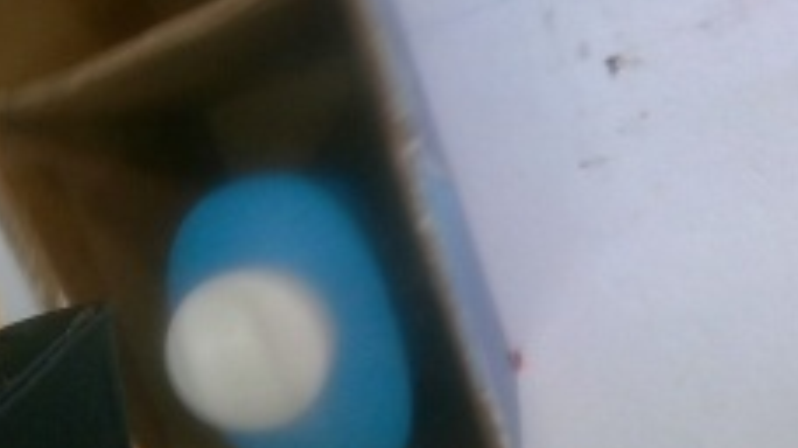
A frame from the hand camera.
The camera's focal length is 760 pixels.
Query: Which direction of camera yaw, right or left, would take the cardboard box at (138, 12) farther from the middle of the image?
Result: Right
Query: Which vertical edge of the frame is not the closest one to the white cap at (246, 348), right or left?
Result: Right
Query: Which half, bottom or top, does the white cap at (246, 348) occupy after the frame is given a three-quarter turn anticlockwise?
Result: Top
